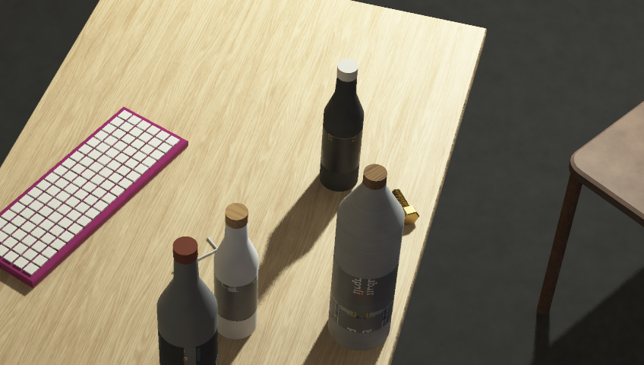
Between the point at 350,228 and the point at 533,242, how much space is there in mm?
1526

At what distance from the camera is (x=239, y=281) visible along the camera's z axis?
192.7 cm

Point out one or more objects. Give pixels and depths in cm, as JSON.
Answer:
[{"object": "keyboard", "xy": [82, 193], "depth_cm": 216.9}, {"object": "bolt", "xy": [408, 209], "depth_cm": 216.8}]

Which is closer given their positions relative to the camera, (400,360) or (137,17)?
(137,17)

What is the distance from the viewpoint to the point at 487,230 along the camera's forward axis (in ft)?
10.911

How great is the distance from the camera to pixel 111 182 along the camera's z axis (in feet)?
7.180

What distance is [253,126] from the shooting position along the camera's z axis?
2.310m

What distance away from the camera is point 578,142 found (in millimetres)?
3540

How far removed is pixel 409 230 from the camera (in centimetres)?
217.3

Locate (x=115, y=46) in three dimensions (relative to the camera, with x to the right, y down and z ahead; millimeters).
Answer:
(-346, -228, 2426)

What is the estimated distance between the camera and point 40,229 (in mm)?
2117

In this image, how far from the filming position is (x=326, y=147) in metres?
2.168

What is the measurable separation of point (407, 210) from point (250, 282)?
0.332 metres

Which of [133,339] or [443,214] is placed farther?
[443,214]

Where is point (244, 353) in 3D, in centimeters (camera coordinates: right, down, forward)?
(-10.6, 23.6, 200.1)

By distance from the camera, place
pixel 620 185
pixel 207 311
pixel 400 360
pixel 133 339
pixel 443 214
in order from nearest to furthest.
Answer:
pixel 207 311
pixel 133 339
pixel 620 185
pixel 400 360
pixel 443 214

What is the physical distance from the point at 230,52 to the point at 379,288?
0.661 meters

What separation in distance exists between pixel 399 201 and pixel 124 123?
0.453 meters
